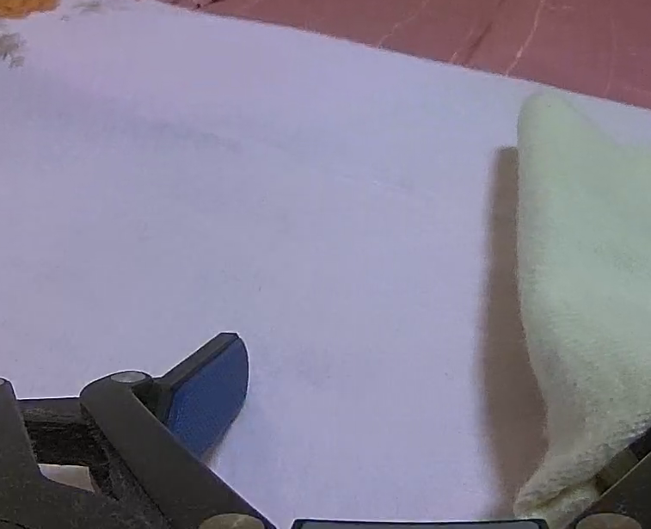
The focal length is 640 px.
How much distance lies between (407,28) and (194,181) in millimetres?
995

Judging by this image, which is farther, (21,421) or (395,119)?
(395,119)

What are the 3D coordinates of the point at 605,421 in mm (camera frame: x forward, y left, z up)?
(106, -49, -29)

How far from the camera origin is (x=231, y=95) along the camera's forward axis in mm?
251

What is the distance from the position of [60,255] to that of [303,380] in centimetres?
8.6

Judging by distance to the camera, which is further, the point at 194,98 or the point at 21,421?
the point at 194,98

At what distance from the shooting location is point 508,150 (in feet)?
0.743

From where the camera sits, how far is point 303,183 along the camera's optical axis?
21.0 centimetres

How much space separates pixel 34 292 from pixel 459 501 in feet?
0.417

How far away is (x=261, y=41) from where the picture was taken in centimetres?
28.9

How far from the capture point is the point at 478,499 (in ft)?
0.425

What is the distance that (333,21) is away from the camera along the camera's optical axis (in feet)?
3.706

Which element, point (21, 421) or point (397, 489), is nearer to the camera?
point (21, 421)

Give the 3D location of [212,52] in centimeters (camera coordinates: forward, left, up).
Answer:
(28.0, 5.3, 9.5)

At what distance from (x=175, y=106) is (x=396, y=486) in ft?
0.566

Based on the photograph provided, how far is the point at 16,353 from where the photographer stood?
158 mm

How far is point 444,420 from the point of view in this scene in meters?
0.145

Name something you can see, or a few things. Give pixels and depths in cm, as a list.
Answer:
- pink bed (592, 26): 104.9 cm
- lilac floral sheet (119, 181): 21.0 cm
